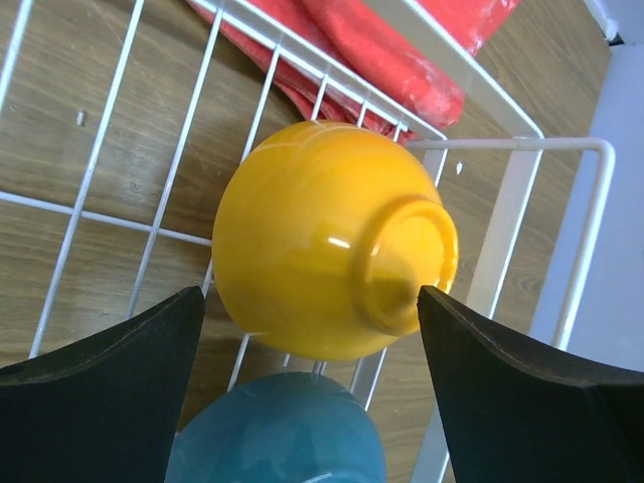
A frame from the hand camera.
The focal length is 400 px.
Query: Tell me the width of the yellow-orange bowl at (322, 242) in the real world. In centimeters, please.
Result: 10.0 cm
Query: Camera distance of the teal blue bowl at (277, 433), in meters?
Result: 0.158 m
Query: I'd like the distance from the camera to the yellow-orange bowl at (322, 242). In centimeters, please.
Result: 13.5 cm
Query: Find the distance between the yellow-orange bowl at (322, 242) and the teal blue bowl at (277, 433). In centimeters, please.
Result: 8.2 cm
